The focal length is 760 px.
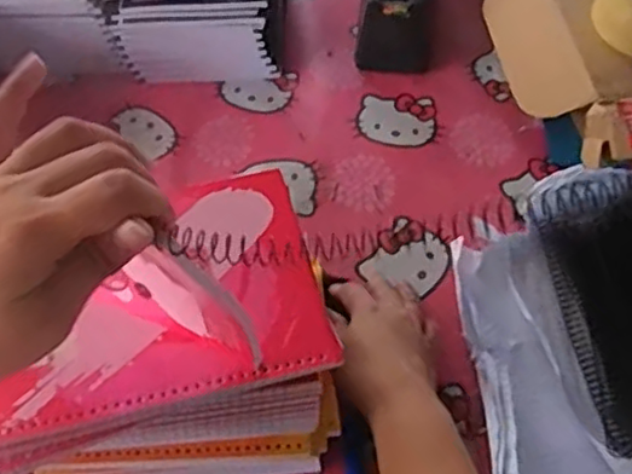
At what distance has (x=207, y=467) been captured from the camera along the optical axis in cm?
57.6

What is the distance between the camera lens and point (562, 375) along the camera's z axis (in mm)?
600

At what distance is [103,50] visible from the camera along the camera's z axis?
795 millimetres

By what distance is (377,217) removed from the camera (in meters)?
0.714

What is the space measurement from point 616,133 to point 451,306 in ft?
0.694

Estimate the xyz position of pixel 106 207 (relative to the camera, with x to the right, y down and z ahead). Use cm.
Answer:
(-7.9, -1.1, 28.6)

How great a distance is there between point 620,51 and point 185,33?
1.393ft

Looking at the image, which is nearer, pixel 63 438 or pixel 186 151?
pixel 63 438

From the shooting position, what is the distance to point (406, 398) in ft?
1.606

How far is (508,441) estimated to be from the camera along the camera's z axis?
1.844 feet

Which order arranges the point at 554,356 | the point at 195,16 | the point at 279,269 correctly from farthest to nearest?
the point at 195,16 → the point at 554,356 → the point at 279,269

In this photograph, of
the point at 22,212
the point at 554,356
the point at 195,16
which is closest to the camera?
the point at 22,212

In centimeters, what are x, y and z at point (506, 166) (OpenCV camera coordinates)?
(18.5, -6.9, 74.3)

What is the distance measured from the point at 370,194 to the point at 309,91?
0.152 meters

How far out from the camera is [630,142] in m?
0.667

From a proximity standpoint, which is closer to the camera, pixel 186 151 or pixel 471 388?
pixel 471 388

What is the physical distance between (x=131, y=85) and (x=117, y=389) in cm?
47.7

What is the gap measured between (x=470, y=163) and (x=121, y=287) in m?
0.415

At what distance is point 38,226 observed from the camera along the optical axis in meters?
0.279

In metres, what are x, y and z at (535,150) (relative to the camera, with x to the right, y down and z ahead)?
(0.214, -0.085, 0.747)

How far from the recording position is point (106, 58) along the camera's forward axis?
0.804 metres

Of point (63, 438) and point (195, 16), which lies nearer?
point (63, 438)

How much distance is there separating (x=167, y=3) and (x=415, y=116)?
0.274m
